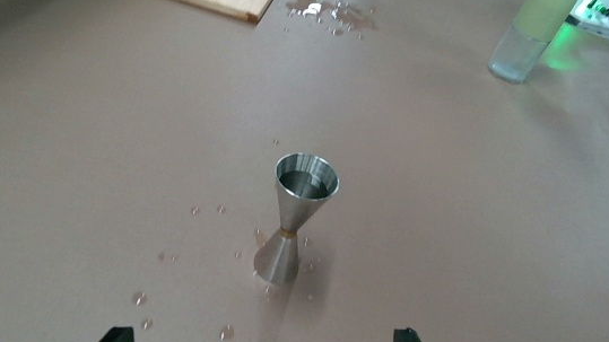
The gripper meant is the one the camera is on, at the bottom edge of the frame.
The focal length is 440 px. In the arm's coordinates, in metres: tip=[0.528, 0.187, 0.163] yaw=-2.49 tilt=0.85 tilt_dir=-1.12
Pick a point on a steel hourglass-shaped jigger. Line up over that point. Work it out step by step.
Steel hourglass-shaped jigger: pixel (295, 218)
Going straight down, the gripper lands: below the image
Error right in the image: about 0.034 m
Error up in the image: about 0.131 m
Image right, in the arm's axes = (cos(yaw), sin(yaw)) = (cos(-2.49), sin(-2.49)) = (-0.795, -0.606)
Image up, in the arm's axes = (-sin(yaw), cos(yaw)) = (0.606, -0.795)
Move = error right * image right + error up * image up = 0.034 * (-0.795, -0.606) + 0.131 * (0.606, -0.795) = (0.052, -0.125) m
Goal = tip + move = (0.528, 0.187) + (0.052, -0.125) = (0.580, 0.062) m
Distance to move = sqrt(0.052^2 + (-0.125)^2) = 0.135 m
Already lined up (within 0.02 m)? 0.135 >= 0.02, so no
